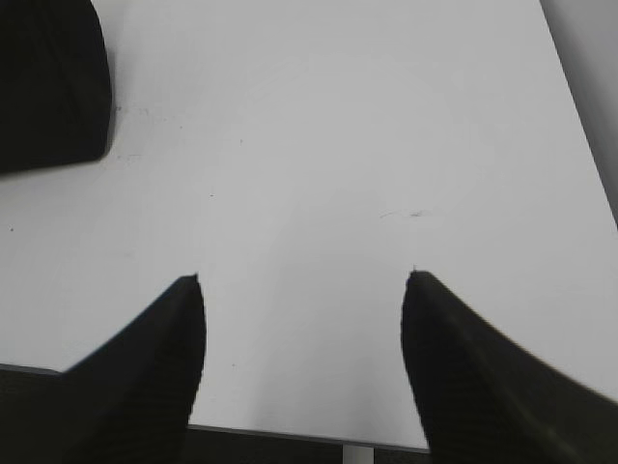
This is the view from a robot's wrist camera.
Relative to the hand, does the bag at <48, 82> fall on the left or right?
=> From what I can see, left.
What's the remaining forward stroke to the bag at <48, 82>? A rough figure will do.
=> 10 in in the pointing direction.
